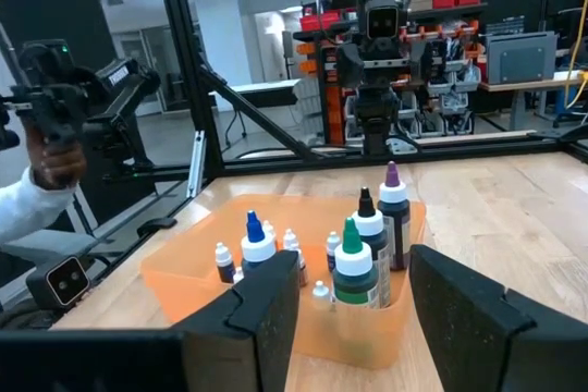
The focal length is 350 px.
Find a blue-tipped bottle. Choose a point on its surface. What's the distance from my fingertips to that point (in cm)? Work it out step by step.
Where the fingertips would meet: at (354, 257), depth ≈ 10.9 cm
Blue-tipped bottle: at (258, 245), depth ≈ 30.0 cm
Forward = object depth - fingertip depth = 30.0 - 10.9 = 19.1 cm
Right of the fingertips ≈ -6.3 cm
Down from the fingertips ≈ 2.2 cm
Total distance = sqrt(forward^2 + right^2 + down^2) = sqrt(19.1^2 + (-6.3)^2 + 2.2^2) = 20.2 cm
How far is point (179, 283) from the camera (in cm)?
30.2
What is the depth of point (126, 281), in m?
0.440
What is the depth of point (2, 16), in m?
1.850
